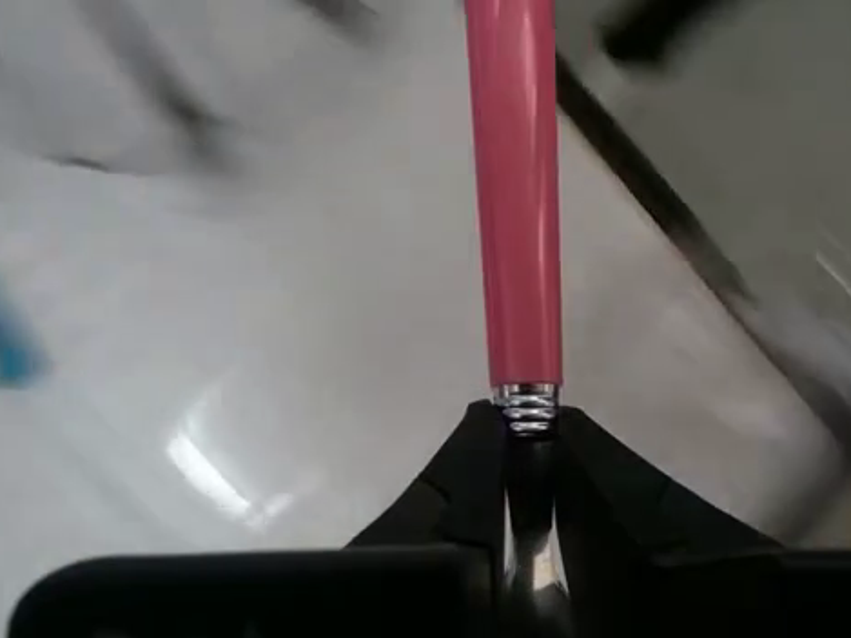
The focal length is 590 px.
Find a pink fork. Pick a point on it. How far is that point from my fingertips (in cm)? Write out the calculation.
Where the fingertips would meet: pixel (527, 433), depth ≈ 11.0 cm
Pink fork: pixel (512, 200), depth ≈ 10.0 cm
Forward = object depth − fingertip depth = 10.0 − 11.0 = -1.0 cm
Right of the fingertips ≈ -0.3 cm
Down from the fingertips ≈ -4.1 cm
Straight-line distance = √(forward² + right² + down²) = √((-1.0)² + (-0.3)² + (-4.1)²) = 4.2 cm
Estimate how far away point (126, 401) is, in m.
0.297
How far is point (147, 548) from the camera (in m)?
0.292
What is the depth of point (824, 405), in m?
0.350
